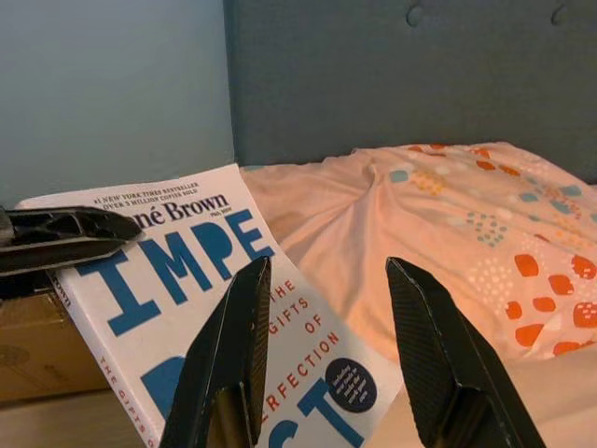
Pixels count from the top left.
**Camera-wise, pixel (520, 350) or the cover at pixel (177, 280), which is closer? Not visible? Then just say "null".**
the cover at pixel (177, 280)

